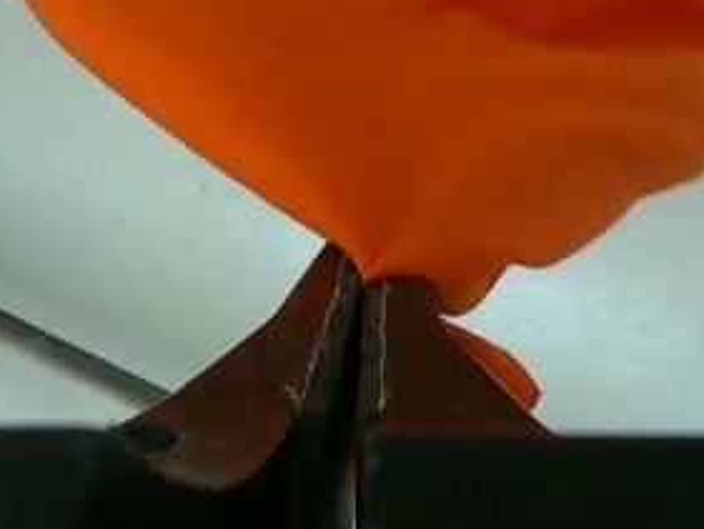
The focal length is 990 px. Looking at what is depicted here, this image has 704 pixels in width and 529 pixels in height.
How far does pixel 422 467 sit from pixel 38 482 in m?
0.013

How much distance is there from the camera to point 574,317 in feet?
1.235

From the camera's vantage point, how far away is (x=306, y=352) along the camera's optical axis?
0.099 m

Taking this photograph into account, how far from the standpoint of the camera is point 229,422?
81 millimetres

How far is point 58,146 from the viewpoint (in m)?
0.496

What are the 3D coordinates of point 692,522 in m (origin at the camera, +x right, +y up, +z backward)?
(0.011, -0.008, -0.033)

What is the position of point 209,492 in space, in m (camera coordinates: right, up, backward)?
(-0.006, -0.010, -0.045)

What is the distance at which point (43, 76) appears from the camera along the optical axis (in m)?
0.489

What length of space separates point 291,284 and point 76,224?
13.0 cm

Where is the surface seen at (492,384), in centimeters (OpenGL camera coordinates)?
(1.3, -1.1, -9.0)

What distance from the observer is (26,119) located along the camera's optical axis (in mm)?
504

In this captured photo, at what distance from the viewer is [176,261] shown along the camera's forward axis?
1.558 ft

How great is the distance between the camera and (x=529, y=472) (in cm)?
3.4

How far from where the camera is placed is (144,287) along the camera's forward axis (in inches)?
19.30
